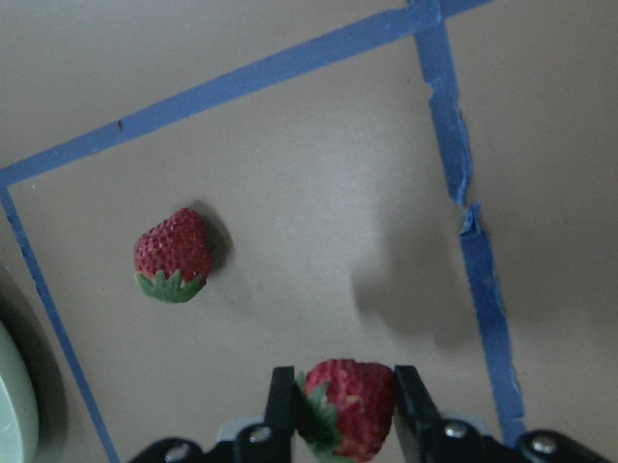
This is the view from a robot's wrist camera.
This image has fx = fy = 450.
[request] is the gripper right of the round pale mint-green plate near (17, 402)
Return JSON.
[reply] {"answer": true}
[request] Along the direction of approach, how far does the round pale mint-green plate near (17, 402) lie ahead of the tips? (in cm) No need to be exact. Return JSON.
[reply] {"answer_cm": 9}
